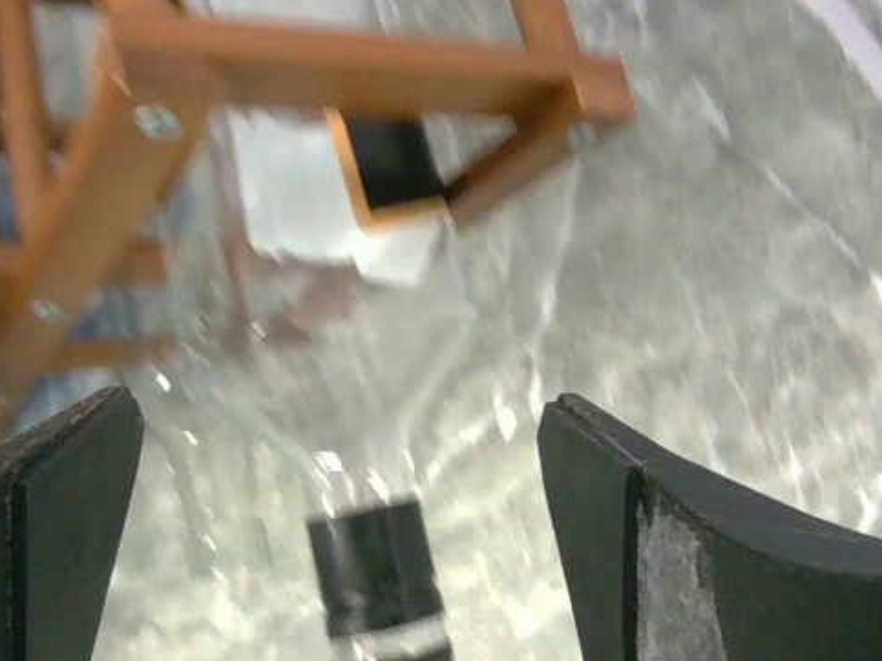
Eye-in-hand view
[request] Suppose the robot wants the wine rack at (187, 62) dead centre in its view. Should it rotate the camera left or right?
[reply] left
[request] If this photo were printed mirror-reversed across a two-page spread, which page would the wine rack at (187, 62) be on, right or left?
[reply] right
